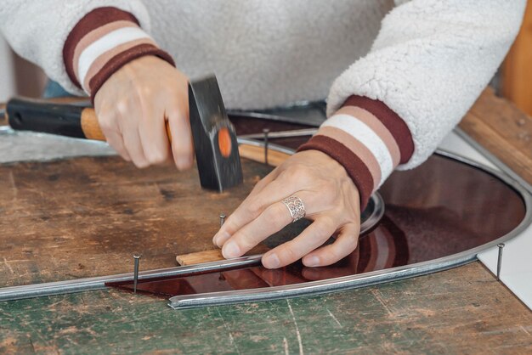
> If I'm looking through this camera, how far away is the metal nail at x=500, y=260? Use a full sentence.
The camera is separated from the metal nail at x=500, y=260 by 42.2 inches.
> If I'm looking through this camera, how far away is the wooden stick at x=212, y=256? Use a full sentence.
The camera is separated from the wooden stick at x=212, y=256 by 43.4 inches.
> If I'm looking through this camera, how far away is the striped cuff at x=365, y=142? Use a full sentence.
The camera is separated from the striped cuff at x=365, y=142 by 46.9 inches.
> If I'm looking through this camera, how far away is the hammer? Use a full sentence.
The camera is separated from the hammer by 43.4 inches.
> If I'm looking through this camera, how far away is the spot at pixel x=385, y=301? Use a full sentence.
The camera is separated from the spot at pixel x=385, y=301 by 40.5 inches.
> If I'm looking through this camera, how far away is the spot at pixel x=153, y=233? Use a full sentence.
The camera is separated from the spot at pixel x=153, y=233 by 45.4 inches.
